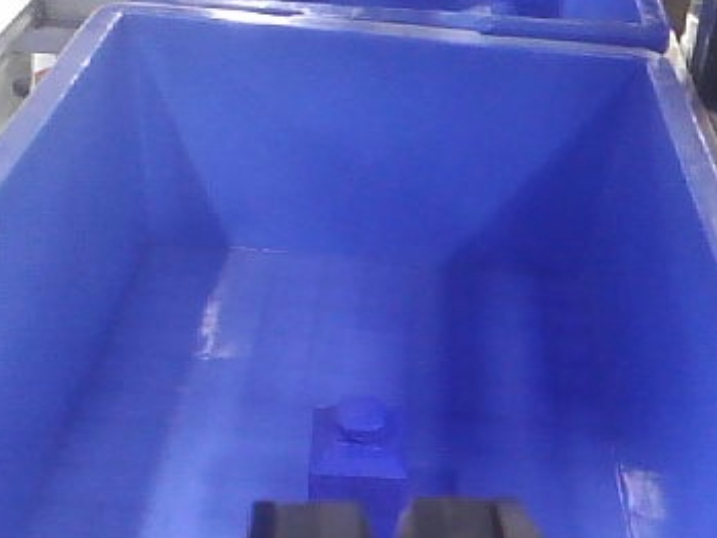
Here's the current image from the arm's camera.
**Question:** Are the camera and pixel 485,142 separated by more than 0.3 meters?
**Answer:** yes

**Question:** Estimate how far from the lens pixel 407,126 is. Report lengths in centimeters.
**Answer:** It's roughly 66.2 centimeters from the lens.

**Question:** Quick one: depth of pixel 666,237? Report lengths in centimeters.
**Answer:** Pixel 666,237 sits about 52.1 centimeters away.

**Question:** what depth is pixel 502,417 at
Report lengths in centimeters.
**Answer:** Depth: 59.4 centimeters.

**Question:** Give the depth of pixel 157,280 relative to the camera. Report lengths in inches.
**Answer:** It's 27.1 inches away.

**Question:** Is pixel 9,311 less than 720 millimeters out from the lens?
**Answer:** yes

